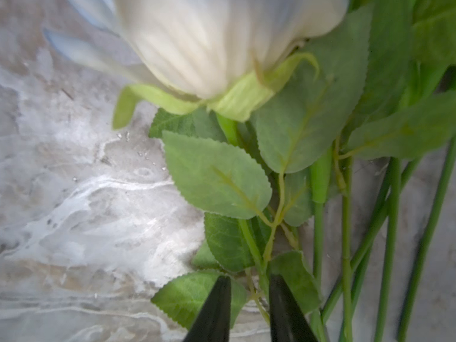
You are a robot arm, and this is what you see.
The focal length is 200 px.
Suppose a half-photo thumbnail must exclude the big leaf at 299,122. Which half, right or left, should it show?
=> Left.
Which would survive longer if the image were gradually cropped from the left: the big leaf at 299,122 or the thin stem at 423,250?
=> The thin stem.
To stretch a string straight from the camera to one object, which needs the longer string, the green stem at 389,249 or the big leaf at 299,122?
=> The green stem.
Subtracting the camera distance of the thin stem at 423,250 from that of the big leaf at 299,122, is the result negative or positive?
=> Negative.
Which half of the frame is the better place to drop a tool that must not touch the green stem at 389,249, right or left?
=> Left.
If the picture loses rows of pixels from its bottom, does the big leaf at 299,122 outlast the thin stem at 423,250?
=> Yes.
